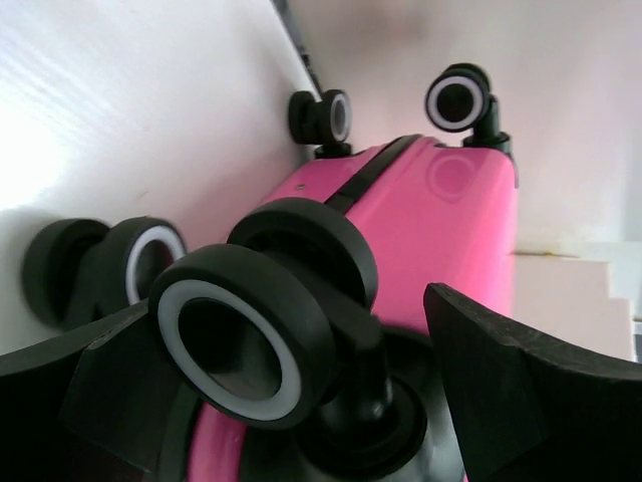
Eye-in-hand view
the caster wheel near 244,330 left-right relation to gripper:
left
